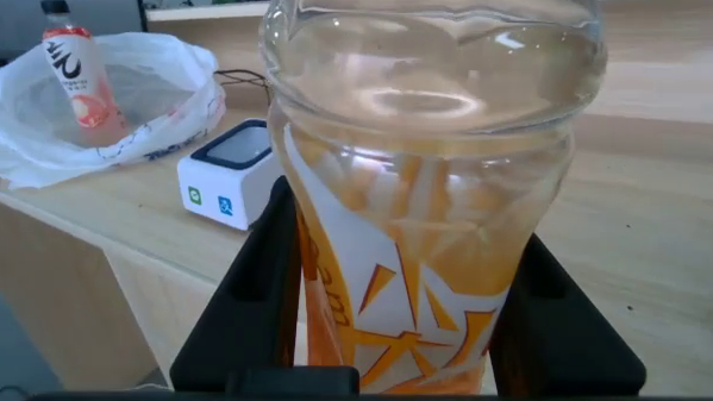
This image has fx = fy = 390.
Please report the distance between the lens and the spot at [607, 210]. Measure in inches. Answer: About 14.0 in
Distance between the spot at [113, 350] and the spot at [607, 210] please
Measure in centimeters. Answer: About 142.0 cm
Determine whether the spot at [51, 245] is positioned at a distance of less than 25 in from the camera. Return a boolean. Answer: False
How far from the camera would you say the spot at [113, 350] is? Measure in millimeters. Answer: About 1244 mm
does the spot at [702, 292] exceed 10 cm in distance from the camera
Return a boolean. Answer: True
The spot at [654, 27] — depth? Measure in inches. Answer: About 18.3 in
